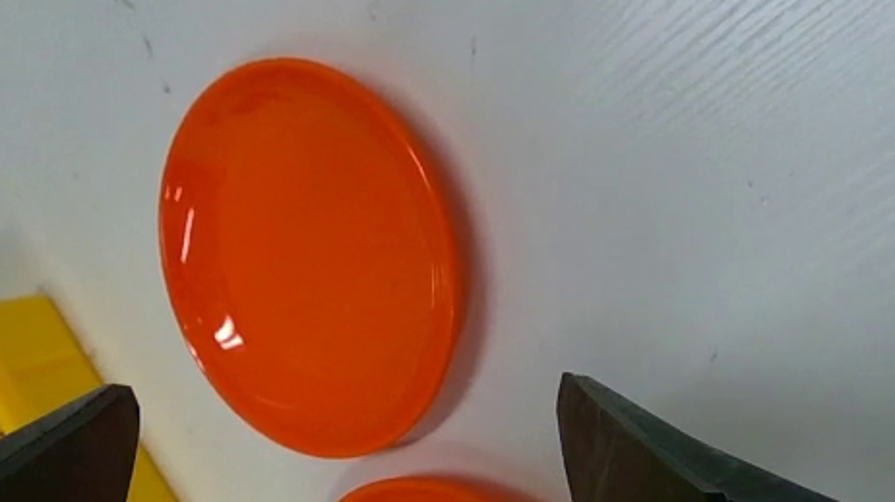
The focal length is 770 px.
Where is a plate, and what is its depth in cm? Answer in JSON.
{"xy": [316, 278], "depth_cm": 29.3}
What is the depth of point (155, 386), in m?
0.39
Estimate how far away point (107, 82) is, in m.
0.36
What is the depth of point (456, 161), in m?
0.25
